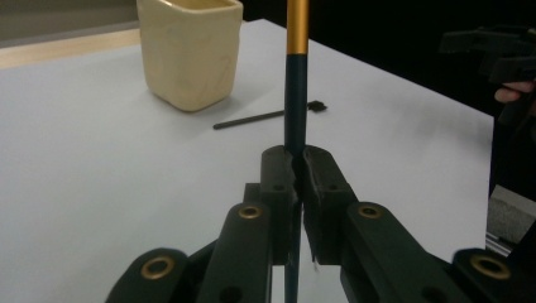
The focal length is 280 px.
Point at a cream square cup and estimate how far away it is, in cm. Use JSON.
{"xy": [188, 28], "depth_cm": 24.3}
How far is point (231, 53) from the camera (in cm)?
29.9
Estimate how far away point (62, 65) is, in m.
0.331
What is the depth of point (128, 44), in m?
0.445
